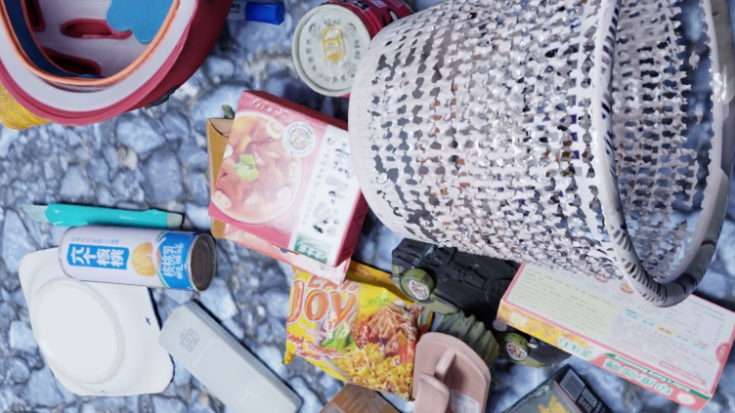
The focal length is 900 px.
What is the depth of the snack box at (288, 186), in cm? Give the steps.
Edges: (244, 91), (341, 281)
Real span ≈ 16.7 cm
Span in pixels = √((341 - 244)² + (281 - 91)²) = 213 px
Depth = focal length × real span / span in pixels = 900 × 16.7 / 213 = 70.6 cm
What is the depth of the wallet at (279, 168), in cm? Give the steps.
Edges: (223, 153), (367, 208)
Real span ≈ 12.8 cm
Span in pixels = √((367 - 223)² + (208 - 153)²) = 154 px
Depth = focal length × real span / span in pixels = 900 × 12.8 / 154 = 74.8 cm
